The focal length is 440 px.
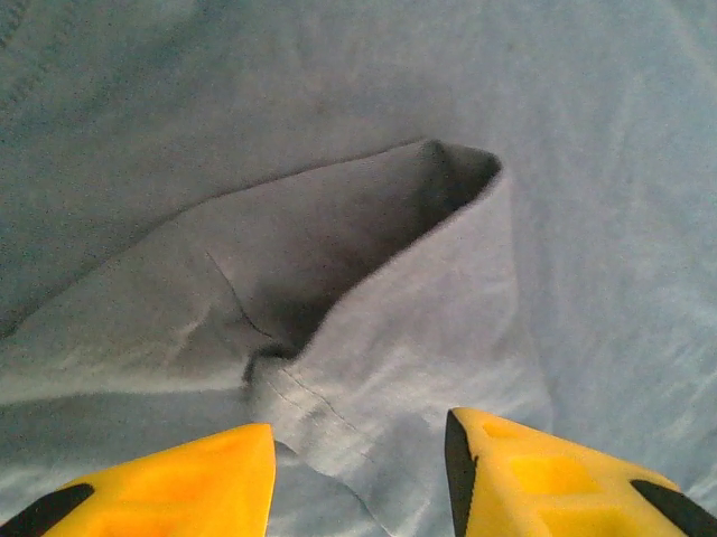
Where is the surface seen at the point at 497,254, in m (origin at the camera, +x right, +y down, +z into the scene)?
(0.053, -0.006, 0.161)

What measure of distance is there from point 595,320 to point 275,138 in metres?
0.175

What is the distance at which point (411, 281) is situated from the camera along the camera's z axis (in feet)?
0.442

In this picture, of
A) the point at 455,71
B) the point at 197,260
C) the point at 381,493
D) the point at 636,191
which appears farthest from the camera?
the point at 636,191

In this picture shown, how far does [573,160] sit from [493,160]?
0.183 ft

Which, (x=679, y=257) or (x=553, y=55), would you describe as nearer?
(x=553, y=55)

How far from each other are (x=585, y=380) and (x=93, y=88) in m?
0.232

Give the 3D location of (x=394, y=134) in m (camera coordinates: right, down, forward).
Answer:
(0.013, -0.041, 0.133)

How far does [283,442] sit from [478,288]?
0.280 ft

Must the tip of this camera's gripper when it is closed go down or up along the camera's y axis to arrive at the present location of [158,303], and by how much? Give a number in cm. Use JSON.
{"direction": "up", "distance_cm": 2.6}

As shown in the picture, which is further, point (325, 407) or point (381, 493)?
point (381, 493)

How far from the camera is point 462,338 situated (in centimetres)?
16.1

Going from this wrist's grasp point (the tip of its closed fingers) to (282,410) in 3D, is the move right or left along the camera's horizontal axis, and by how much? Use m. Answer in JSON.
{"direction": "left", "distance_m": 0.022}

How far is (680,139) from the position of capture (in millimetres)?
206

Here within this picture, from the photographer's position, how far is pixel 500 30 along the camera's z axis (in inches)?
5.60

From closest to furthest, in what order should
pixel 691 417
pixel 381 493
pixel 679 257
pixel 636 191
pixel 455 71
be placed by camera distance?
1. pixel 455 71
2. pixel 381 493
3. pixel 636 191
4. pixel 679 257
5. pixel 691 417

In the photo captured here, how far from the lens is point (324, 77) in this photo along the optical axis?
0.119 meters

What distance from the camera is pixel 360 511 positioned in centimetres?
16.6

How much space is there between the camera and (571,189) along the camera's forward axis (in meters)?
0.178

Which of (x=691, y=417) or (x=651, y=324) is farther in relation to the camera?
(x=691, y=417)

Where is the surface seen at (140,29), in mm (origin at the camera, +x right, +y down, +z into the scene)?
(-47, -53, 96)

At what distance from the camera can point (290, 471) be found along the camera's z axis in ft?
0.478

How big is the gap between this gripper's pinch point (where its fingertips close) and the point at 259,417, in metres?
0.048

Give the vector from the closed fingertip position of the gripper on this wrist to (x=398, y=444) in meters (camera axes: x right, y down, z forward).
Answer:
(0.016, 0.030, 0.070)

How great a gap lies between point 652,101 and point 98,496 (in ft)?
0.767

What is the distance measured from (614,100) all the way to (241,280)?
164 millimetres

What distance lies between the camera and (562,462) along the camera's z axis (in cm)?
6.9
